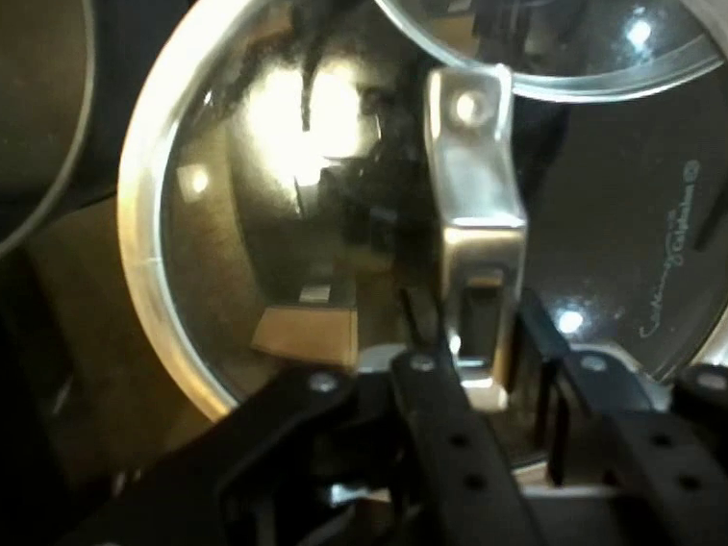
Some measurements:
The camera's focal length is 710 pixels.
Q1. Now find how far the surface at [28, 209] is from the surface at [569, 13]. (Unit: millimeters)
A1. 248

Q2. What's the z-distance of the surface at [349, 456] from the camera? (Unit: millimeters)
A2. 119

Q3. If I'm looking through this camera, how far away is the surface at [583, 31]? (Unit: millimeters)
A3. 168

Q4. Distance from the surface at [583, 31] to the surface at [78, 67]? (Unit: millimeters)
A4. 230

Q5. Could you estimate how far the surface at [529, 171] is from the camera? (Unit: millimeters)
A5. 184

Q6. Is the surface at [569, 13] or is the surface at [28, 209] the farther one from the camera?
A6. surface at [28, 209]

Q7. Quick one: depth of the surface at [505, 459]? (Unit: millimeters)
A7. 96

